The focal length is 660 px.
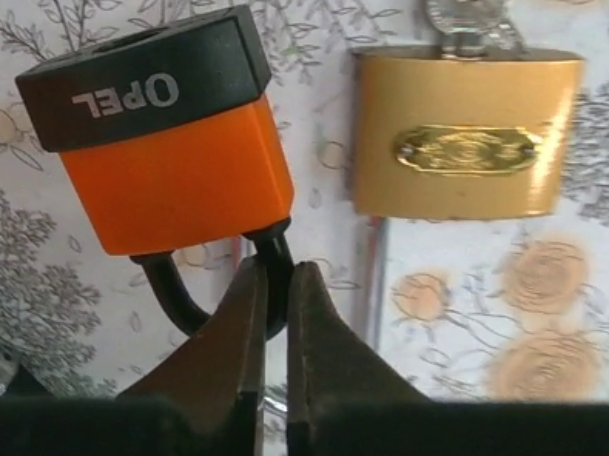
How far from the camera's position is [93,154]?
0.136m

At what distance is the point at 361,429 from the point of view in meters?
0.036

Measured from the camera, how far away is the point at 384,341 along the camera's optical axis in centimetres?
22.3

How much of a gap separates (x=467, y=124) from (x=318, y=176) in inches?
1.80

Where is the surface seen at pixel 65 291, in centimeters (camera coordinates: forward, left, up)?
(20.7, 7.5, -2.0)

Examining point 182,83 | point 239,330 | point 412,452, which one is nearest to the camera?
point 412,452

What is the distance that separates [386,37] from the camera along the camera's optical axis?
175mm

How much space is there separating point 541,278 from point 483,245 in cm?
2.4

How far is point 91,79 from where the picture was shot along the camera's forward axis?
0.423 feet

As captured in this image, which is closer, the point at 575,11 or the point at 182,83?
the point at 182,83

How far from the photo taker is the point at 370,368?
8.8 centimetres

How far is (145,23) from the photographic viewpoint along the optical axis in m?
0.169

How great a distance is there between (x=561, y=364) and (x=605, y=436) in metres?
0.214

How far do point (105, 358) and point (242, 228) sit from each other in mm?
108

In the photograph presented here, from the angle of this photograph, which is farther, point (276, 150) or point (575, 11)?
point (575, 11)

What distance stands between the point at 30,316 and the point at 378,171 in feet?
0.393

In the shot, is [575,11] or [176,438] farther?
[575,11]

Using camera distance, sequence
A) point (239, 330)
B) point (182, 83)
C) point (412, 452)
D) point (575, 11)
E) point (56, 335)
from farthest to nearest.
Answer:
1. point (56, 335)
2. point (575, 11)
3. point (182, 83)
4. point (239, 330)
5. point (412, 452)

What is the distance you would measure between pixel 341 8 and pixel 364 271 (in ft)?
0.267

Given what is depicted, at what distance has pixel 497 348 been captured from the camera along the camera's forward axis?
0.227 meters

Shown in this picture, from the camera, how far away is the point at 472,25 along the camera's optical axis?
16.6 cm

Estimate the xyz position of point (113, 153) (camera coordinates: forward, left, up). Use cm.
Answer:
(13.5, 3.9, 1.6)

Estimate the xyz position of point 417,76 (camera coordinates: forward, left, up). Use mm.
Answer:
(165, -28, 38)
